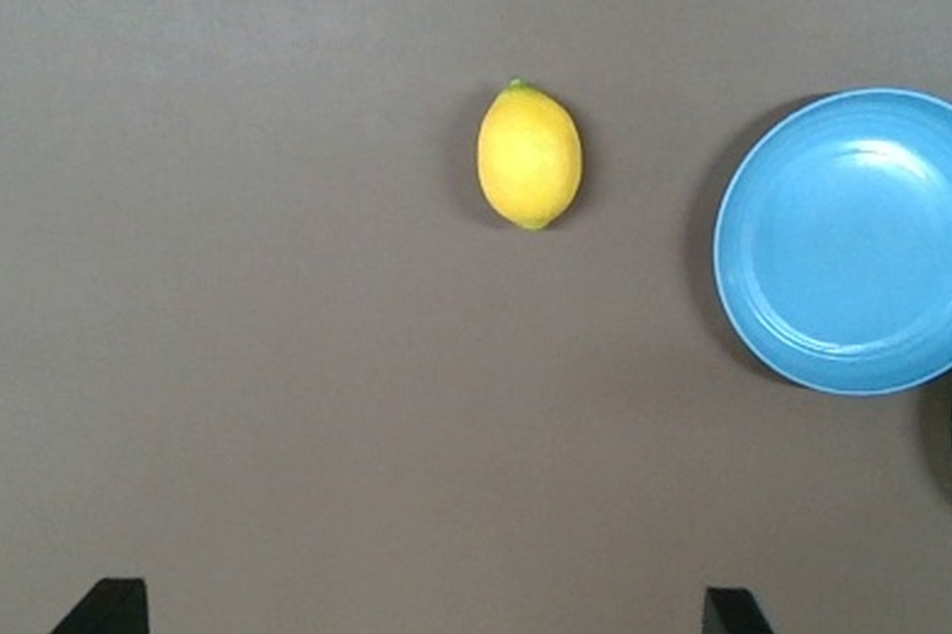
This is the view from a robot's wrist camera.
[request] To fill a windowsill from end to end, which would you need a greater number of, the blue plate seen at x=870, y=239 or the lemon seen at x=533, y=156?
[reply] the lemon
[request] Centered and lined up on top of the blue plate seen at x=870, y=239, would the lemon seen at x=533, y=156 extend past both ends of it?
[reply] no
